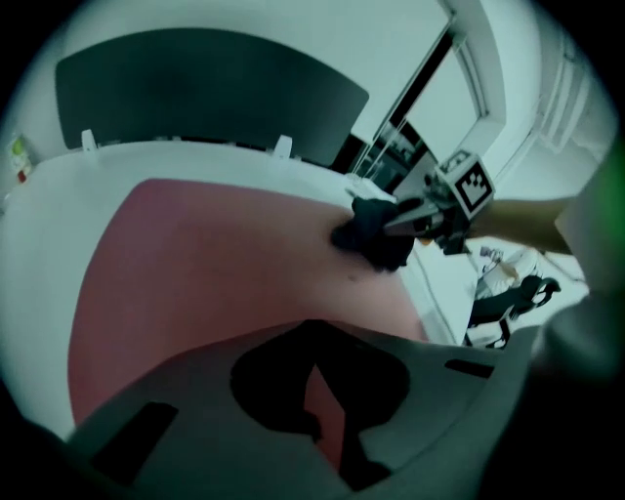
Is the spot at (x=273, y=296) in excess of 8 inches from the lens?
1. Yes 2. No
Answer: 2
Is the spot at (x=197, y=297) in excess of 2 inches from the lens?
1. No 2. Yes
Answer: 2
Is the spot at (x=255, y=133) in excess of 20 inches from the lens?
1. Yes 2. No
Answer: 2
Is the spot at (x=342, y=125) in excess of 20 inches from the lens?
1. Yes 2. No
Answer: 2
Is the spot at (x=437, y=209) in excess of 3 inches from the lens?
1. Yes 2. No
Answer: 1
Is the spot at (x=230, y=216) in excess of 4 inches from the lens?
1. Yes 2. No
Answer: 1
